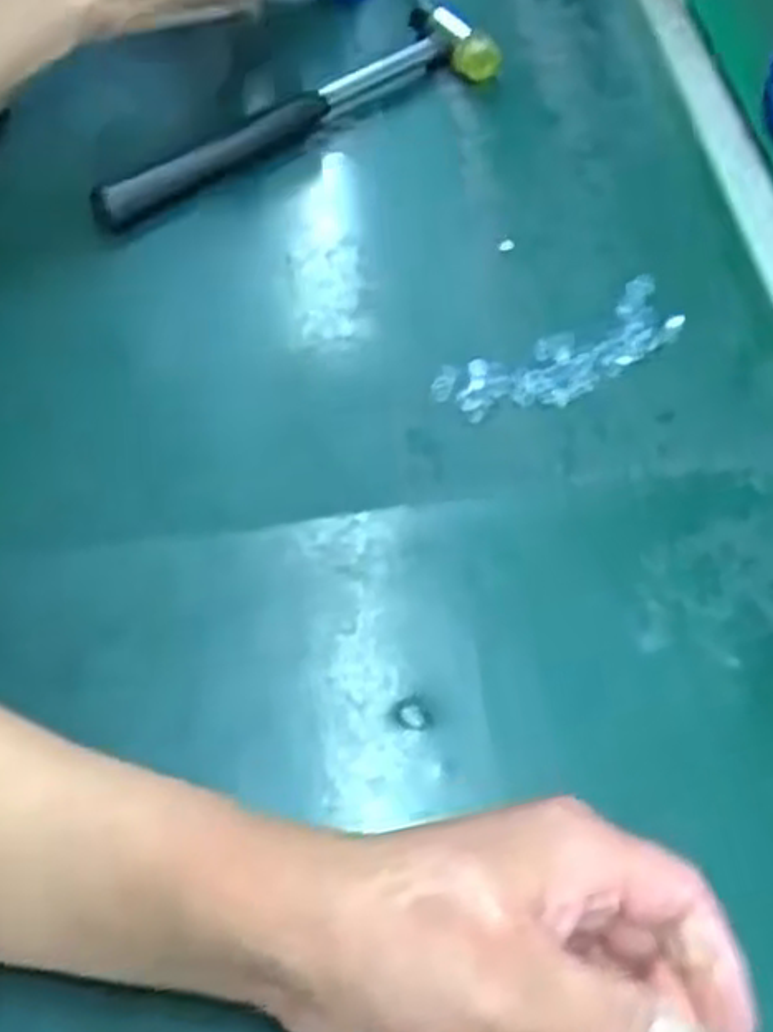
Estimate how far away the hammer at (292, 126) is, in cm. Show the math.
Edges: (92, 196), (485, 34)
True size across the line of sight ≈ 22.7 cm
Apparent size = √((485 - 92)² + (196 - 34)²) = 425 px
Focal length ≈ 1120 px
Depth = focal length · true size / apparent size = 1120 · 22.7 / 425 = 59.8 cm
